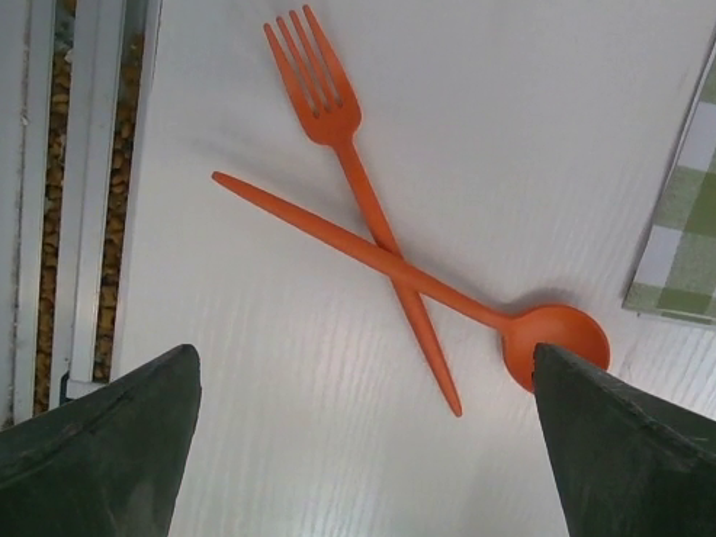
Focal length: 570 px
distance camera to point (664, 145) - 0.225 m
crossed orange fork position in the image - (347, 157)
